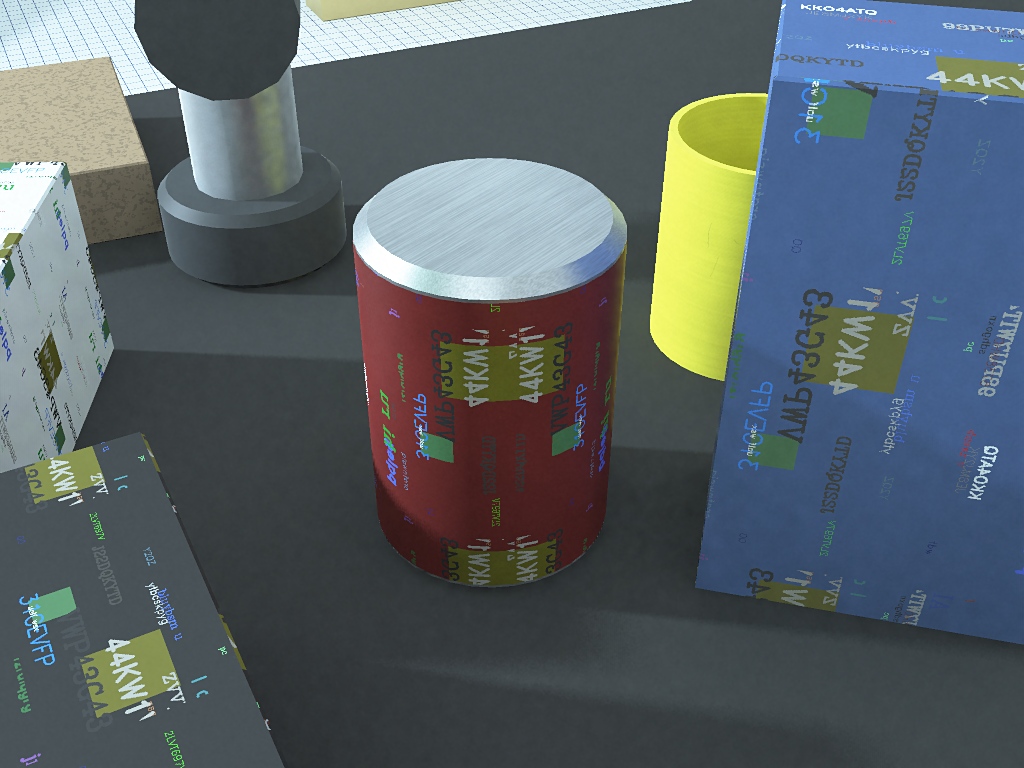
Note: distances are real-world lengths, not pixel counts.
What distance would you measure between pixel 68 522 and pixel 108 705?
0.176 ft

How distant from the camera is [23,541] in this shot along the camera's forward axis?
242mm

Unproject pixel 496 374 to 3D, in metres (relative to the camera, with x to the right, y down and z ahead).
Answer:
(-0.004, -0.002, 0.285)

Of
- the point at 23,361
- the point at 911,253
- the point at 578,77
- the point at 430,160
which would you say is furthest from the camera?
the point at 578,77

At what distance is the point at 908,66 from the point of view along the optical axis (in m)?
0.245

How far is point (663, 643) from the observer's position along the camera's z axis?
0.321m

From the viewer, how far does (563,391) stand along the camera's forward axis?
29.5 centimetres

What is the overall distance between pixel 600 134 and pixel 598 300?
331 mm

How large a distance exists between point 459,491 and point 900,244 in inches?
5.23

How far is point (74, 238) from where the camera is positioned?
394 millimetres

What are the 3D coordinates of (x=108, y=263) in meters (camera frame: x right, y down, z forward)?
(-0.177, -0.053, 0.487)

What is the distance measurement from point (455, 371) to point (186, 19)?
0.204 meters

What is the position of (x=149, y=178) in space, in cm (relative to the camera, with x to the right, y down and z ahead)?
(-16.1, -9.1, 49.3)

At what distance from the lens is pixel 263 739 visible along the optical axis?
20.2cm

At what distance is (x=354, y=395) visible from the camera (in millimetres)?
413

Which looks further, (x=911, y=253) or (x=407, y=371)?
(x=407, y=371)

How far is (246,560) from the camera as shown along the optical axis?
13.63 inches

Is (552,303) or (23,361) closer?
(552,303)

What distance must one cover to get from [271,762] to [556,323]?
0.128 metres

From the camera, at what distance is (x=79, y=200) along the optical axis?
1.595ft

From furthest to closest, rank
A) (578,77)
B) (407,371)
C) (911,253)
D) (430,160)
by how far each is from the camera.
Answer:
(578,77), (430,160), (407,371), (911,253)

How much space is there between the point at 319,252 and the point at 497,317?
0.219 m

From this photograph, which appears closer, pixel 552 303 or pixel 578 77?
pixel 552 303
